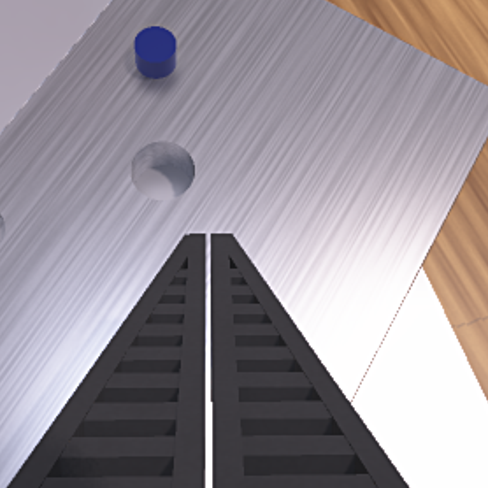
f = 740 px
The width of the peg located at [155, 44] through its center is 1.1cm.
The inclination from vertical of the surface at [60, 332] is 90°.
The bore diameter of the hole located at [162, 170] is 1.6cm.
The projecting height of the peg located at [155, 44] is 0.8cm.
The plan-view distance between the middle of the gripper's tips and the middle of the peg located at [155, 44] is 7.1cm.
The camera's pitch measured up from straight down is 19°.
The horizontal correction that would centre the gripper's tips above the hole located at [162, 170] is 4.0cm.
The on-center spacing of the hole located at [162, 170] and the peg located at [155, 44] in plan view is 3.1cm.
